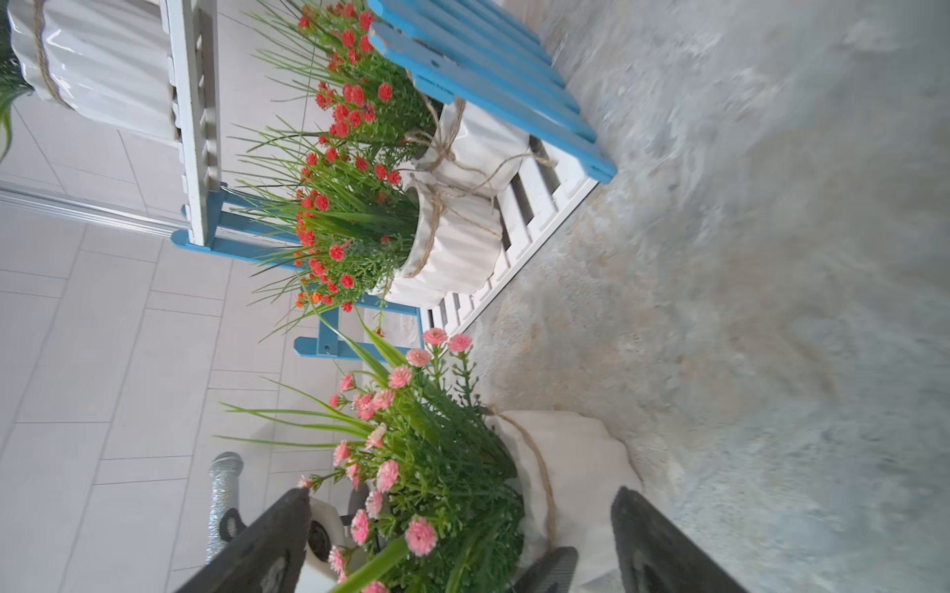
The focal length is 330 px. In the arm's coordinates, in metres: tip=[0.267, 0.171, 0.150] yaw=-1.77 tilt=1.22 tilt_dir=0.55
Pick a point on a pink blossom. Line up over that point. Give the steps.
Pink blossom: at (420, 534)
Where the gripper would land: (726, 472)
Gap right in the picture: about -0.034 m
Gap up in the picture: about -0.016 m
Picture right, in the arm's axes = (cos(yaw), sin(yaw)) = (cos(-1.77), sin(-1.77)) = (-0.198, -0.980)
Picture up, in the arm's axes = (-sin(yaw), cos(yaw)) = (0.980, -0.198)
Move = gap right * picture right + gap up * picture up = -0.034 * (-0.198, -0.980) + (-0.016) * (0.980, -0.198) = (-0.009, 0.036) m
Goal = tip + move = (0.267, 0.171) + (-0.009, 0.036) = (0.258, 0.207) m
Length of the move = sqrt((-0.009)^2 + 0.036^2) = 0.037 m
Lined up before moving (within 0.02 m)? 0.037 >= 0.02, so no
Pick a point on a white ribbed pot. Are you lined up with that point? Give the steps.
White ribbed pot: at (107, 48)
Where the gripper would land: (726, 472)
Gap right in the picture: about -0.168 m
Gap up in the picture: about 0.245 m
Picture right, in the arm's axes = (cos(yaw), sin(yaw)) = (cos(-1.77), sin(-1.77)) = (-0.198, -0.980)
Picture up, in the arm's axes = (-sin(yaw), cos(yaw)) = (0.980, -0.198)
Move = gap right * picture right + gap up * picture up = -0.168 * (-0.198, -0.980) + 0.245 * (0.980, -0.198) = (0.273, 0.116) m
Goal = tip + move = (0.267, 0.171) + (0.273, 0.116) = (0.540, 0.287) m
Length of the move = sqrt(0.273^2 + 0.116^2) = 0.297 m
Lined up (within 0.02 m)? 0.297 >= 0.02, so no
